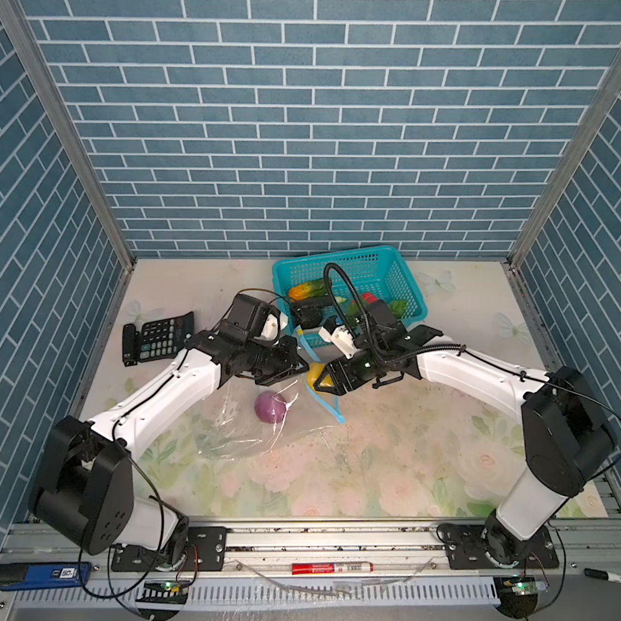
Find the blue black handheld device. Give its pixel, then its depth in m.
(75, 575), 0.700 m
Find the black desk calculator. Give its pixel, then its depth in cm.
(152, 332), 104.8 cm
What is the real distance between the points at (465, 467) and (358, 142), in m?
0.77
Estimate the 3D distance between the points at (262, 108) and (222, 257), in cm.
49.2
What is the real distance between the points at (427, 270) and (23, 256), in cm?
101.1
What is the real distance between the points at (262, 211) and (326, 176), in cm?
20.5
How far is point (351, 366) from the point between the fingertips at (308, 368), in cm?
9.5
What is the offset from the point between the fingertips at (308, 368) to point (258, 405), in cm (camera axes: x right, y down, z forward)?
-10.6, 8.9, 5.0
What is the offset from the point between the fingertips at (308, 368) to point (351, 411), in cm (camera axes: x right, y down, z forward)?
9.9, 11.9, 10.7
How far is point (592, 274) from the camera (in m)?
0.94
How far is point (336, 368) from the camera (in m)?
0.77
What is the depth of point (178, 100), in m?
0.90
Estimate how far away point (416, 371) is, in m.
0.64
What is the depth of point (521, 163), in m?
1.03
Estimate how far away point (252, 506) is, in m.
0.80
